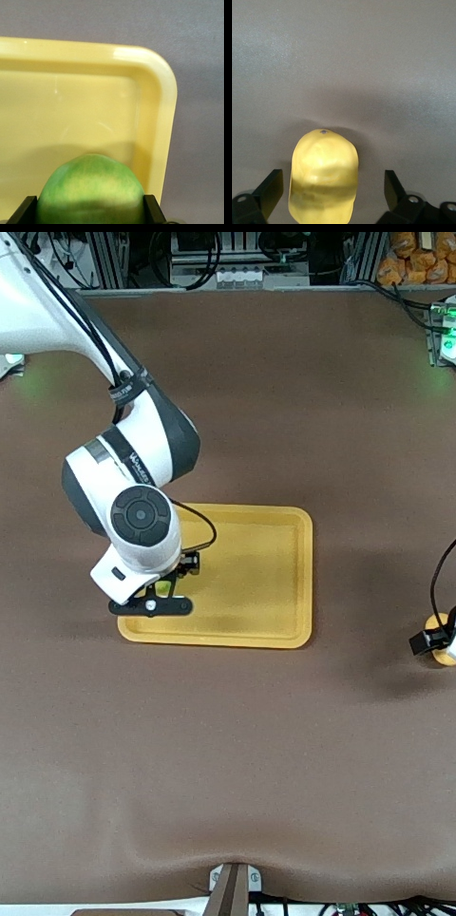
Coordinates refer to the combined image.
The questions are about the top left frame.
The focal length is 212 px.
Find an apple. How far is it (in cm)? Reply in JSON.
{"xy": [89, 208], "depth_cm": 12.9}
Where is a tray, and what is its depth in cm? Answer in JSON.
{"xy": [11, 118], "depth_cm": 18.1}
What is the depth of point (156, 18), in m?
0.175
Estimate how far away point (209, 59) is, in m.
0.189
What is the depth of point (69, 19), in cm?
16.9
